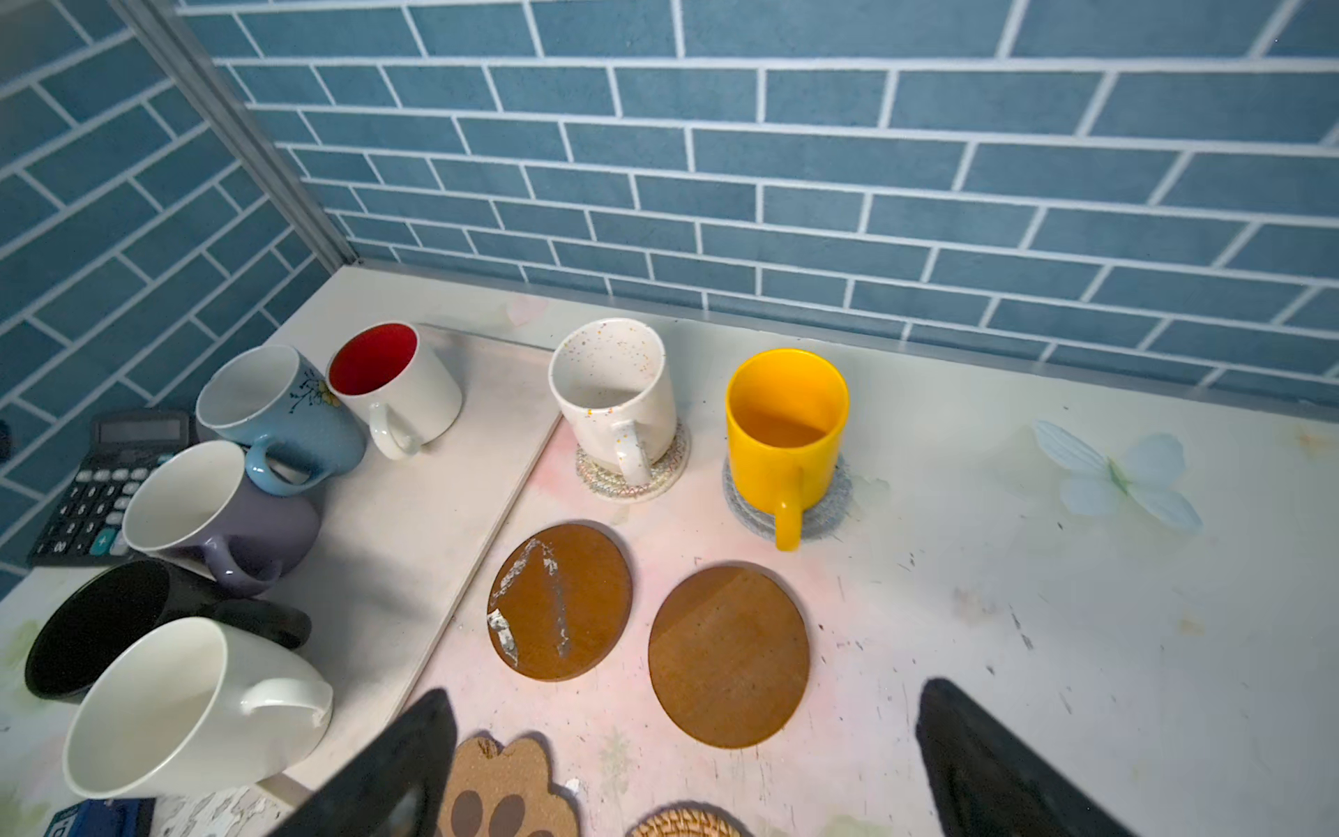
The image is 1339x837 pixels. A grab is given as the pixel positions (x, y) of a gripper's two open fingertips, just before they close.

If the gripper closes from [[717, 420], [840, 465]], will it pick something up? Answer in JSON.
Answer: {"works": true}

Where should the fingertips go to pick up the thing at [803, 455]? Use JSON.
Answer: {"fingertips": [[718, 416], [838, 467]]}

